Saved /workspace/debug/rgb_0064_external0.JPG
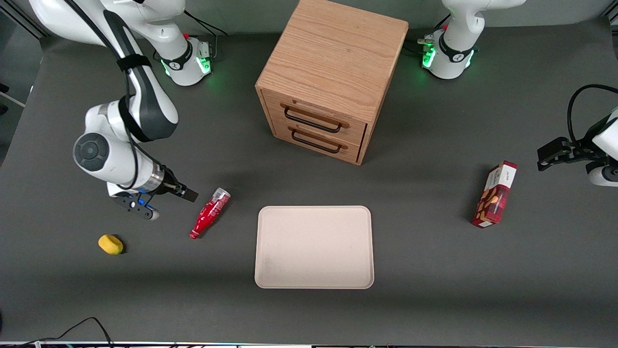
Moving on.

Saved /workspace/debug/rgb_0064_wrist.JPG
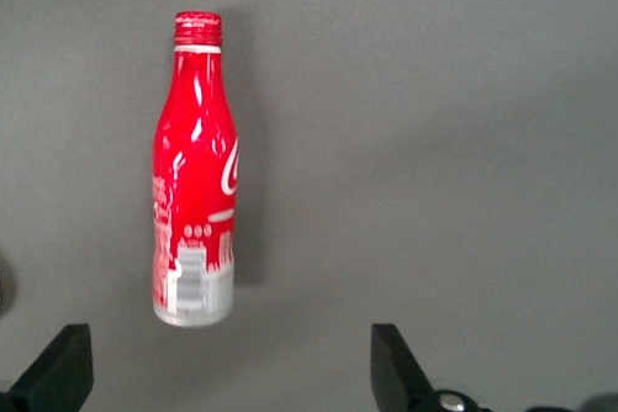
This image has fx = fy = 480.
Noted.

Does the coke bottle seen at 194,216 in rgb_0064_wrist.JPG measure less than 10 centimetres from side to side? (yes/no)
Yes.

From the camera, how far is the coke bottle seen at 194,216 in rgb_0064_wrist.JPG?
27.5 centimetres.

